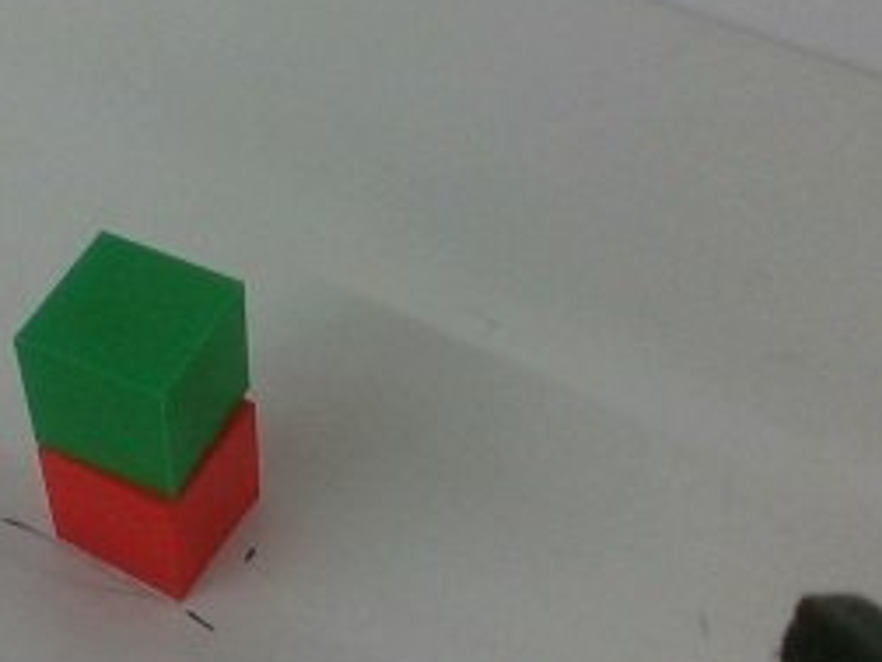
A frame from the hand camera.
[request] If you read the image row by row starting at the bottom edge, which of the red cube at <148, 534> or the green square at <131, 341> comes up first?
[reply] the red cube
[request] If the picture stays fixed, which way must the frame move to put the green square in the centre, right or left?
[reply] left
